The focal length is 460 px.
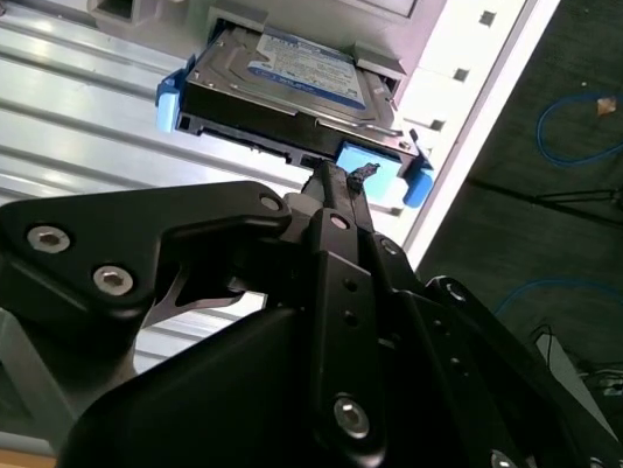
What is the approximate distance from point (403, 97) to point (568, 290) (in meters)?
1.428

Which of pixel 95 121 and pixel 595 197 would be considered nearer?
pixel 95 121

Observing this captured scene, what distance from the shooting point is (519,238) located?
55.26 inches

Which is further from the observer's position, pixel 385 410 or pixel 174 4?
pixel 174 4

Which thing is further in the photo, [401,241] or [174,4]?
[401,241]

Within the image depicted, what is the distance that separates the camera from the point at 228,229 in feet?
0.332

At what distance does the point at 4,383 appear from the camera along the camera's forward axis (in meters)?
0.079

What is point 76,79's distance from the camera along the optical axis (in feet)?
1.074

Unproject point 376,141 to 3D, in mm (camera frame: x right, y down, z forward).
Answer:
(27, -38, 192)

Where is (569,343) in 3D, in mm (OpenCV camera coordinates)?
(903, 383, 1637)

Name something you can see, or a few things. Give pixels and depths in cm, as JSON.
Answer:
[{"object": "ribbed metal table", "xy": [34, 96], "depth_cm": 33.3}]

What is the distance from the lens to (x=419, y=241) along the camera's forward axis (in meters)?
0.405

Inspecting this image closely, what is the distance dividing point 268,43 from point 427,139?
154mm

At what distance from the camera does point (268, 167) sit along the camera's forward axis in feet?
1.206

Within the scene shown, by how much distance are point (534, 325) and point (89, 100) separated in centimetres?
161.3

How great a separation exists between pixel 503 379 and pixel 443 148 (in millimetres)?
283

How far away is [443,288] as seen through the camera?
0.117 meters

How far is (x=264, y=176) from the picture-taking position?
1.221 ft
